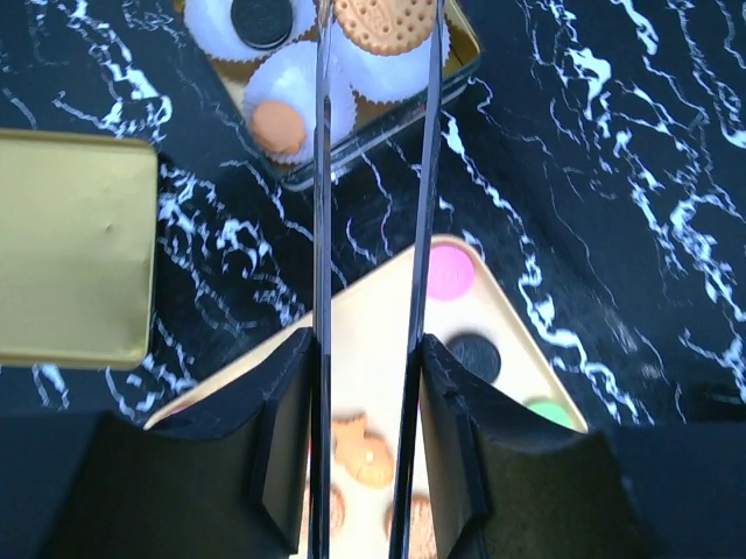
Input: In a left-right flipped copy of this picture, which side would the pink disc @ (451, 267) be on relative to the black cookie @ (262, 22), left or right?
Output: left
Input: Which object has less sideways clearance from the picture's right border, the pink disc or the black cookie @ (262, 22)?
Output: the pink disc
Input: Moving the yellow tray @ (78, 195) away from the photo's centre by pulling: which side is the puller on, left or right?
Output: left
